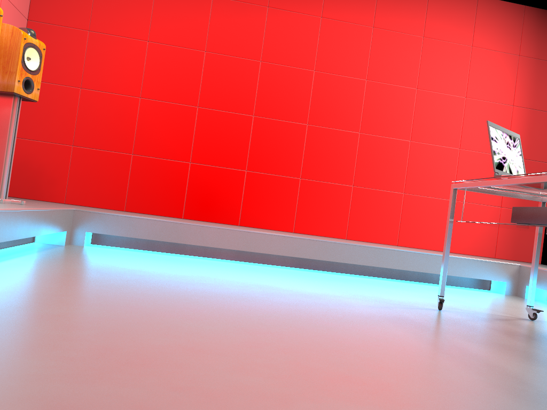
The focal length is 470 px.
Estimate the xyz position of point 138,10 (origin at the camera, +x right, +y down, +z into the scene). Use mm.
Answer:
(-1175, -1696, 4126)

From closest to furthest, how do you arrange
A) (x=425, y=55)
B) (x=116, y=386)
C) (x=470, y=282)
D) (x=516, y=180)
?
(x=116, y=386), (x=516, y=180), (x=470, y=282), (x=425, y=55)

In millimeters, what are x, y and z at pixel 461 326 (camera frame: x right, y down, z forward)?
(834, 542, 2105)

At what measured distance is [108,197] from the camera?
408 cm

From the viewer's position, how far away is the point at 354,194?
14.4 ft

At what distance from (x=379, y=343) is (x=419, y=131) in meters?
3.27

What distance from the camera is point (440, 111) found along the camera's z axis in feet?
14.8

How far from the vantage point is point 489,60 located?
15.1 ft

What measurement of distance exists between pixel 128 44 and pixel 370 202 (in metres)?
2.58

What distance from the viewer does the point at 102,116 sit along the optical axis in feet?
13.4

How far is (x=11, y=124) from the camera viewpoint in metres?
2.81

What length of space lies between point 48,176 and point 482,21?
4.25 m

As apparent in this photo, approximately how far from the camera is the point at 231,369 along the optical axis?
1144 mm

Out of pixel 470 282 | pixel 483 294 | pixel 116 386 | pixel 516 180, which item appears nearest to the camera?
pixel 116 386

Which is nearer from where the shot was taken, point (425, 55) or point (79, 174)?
point (79, 174)

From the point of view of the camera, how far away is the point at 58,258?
8.42 feet

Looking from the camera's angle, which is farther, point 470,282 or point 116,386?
point 470,282

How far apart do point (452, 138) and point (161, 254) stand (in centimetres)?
294

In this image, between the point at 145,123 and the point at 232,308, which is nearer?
the point at 232,308

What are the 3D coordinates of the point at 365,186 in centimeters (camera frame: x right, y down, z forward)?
(85, -17, 441)

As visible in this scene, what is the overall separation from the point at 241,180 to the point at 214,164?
0.92ft

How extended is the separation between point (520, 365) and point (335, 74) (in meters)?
3.32

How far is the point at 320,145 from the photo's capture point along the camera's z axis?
435cm
